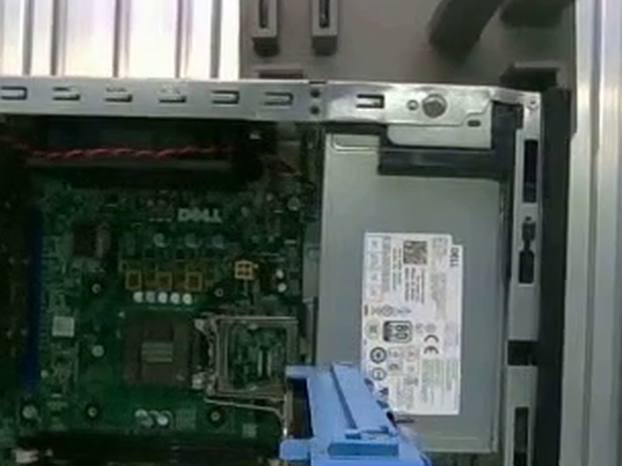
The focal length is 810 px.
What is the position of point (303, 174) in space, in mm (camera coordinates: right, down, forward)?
(-4, -33, 468)

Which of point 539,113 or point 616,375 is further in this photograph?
point 616,375

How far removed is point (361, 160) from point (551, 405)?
13.0 centimetres

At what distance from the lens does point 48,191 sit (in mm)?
494

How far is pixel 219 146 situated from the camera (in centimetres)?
35.4

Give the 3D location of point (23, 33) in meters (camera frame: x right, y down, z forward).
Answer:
(-0.182, -0.126, 0.517)

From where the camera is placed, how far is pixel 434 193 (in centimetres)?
35.2

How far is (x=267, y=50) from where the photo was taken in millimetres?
508

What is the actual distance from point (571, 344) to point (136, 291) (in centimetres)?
27.2

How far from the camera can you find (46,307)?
49.0cm

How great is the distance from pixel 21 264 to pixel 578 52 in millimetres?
363

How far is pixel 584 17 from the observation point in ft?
1.700

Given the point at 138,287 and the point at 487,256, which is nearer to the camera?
the point at 487,256

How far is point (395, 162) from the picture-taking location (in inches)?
13.68

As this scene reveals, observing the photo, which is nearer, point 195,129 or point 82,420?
point 195,129

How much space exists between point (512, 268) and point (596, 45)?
0.789 ft

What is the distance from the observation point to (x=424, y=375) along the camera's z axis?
0.347 metres

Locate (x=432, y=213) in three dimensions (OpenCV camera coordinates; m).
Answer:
(0.052, -0.008, 0.351)

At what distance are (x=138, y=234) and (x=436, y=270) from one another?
21.4 cm

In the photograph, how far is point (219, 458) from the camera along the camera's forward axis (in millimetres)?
478

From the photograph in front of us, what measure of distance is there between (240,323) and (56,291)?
0.375 ft
